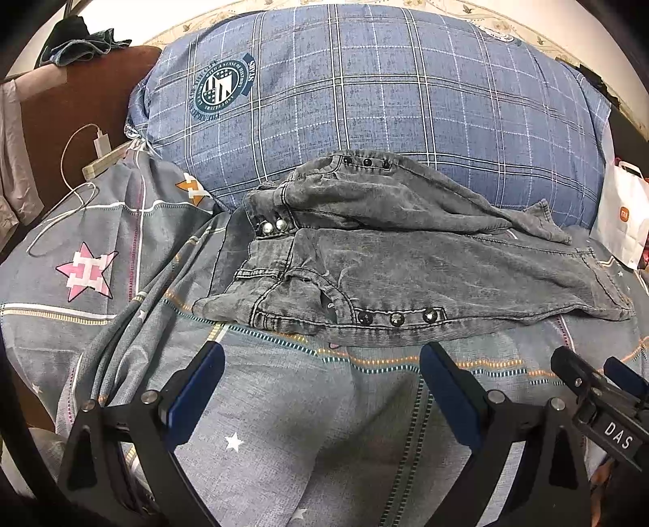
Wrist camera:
How far does the point at (443, 286) lie from the point of view of this shot? (in centimetres)
Answer: 25.6
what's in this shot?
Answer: A dark grey denim garment lies on a grey bedspread with stars and stitched trim, in front of a blue plaid pillow, with black gripper jaws along the bottom.
From this vantage point, how far off is the bed @ (283, 405)? (in centimetres)
Answer: 18.9
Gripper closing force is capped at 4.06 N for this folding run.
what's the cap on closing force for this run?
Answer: The closing force is capped at 4.06 N.
Can you tell how much farther the camera is from the spot @ (405, 264) than from the point at (305, 302)? (in centimetres)
Answer: 5.3
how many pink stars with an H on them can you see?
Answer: Just one.
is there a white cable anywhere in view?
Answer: Yes, on the left.
Which is closest to the camera between the point at (109, 266) and the point at (511, 136)?
Answer: point at (109, 266)
